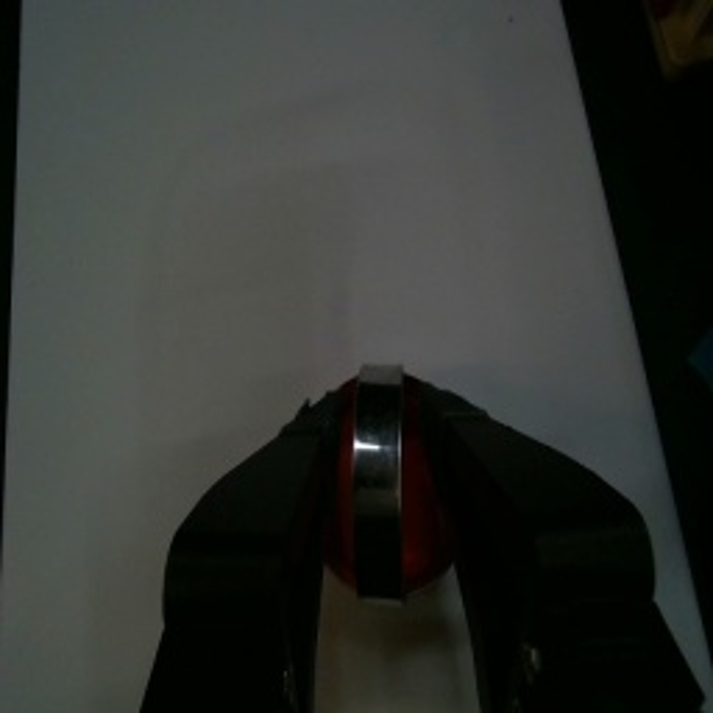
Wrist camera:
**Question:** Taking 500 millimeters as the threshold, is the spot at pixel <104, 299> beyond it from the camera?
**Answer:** No

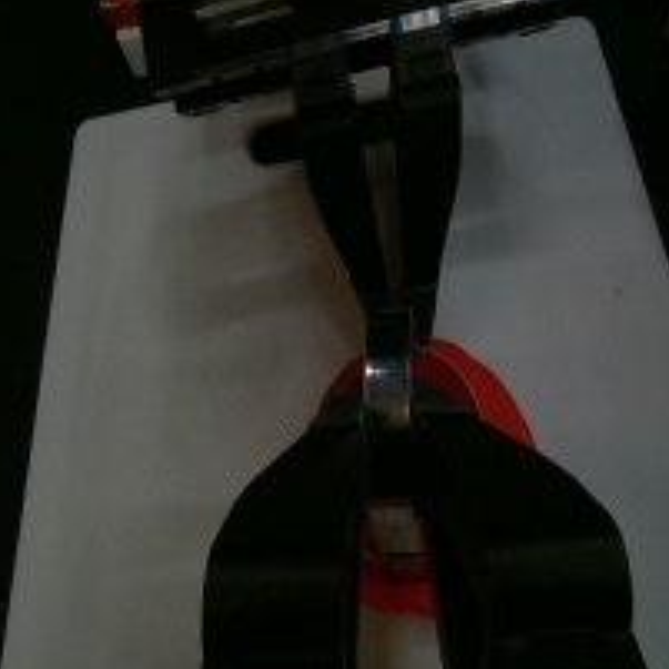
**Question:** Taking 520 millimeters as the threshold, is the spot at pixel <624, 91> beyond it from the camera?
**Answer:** No

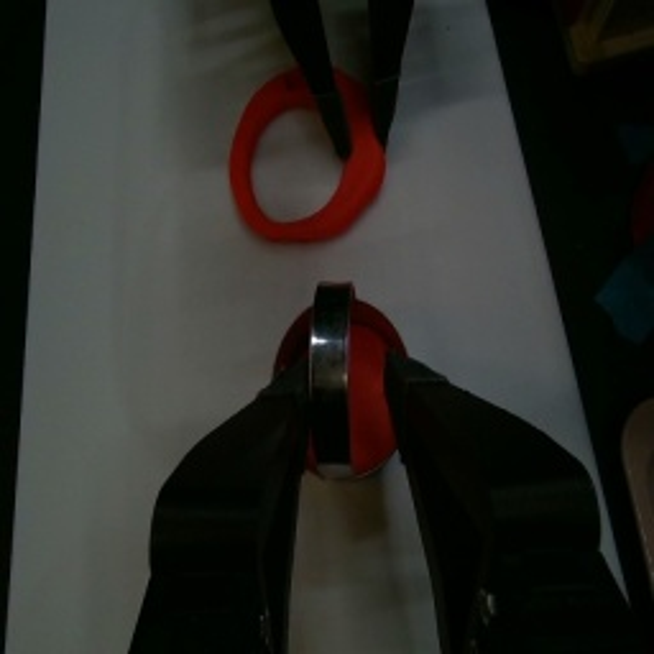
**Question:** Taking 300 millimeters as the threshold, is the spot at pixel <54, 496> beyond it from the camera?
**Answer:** No

